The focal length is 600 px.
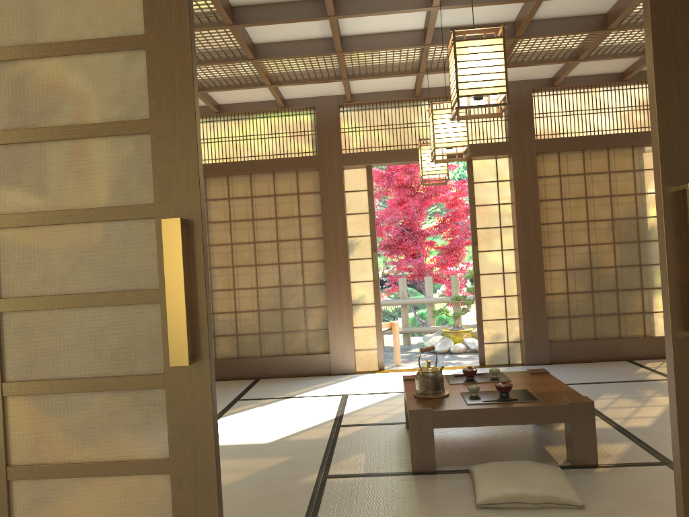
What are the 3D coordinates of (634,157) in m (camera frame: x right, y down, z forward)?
(3.06, -1.07, 6.28)

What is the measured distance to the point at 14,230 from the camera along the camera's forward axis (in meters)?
1.29

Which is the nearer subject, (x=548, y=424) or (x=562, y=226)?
(x=548, y=424)

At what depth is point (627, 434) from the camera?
373 centimetres

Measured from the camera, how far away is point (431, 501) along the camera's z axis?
9.46ft

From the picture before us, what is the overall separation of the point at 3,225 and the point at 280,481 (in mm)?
2414

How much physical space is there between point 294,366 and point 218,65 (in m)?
3.16

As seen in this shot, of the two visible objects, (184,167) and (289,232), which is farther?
(289,232)

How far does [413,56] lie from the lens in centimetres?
524

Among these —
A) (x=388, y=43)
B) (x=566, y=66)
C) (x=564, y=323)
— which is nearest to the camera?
(x=388, y=43)

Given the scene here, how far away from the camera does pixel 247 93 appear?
6.14 m

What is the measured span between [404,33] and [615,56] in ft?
6.79

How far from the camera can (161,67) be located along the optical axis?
1.26 m

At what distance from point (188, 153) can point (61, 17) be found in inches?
16.2

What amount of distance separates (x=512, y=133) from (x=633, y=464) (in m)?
3.92

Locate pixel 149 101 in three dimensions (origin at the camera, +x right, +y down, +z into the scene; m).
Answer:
(-0.41, -0.33, 1.26)

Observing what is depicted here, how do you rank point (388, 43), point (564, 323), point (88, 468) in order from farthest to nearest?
point (564, 323) > point (388, 43) > point (88, 468)

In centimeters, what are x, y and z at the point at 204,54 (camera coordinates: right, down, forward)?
(-115, -166, 488)

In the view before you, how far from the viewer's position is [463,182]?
31.3ft

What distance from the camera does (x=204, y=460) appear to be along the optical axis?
1.25 m

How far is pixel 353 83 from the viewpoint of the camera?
6018 millimetres

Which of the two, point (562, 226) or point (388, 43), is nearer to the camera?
point (388, 43)

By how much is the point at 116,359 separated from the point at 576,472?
270 centimetres
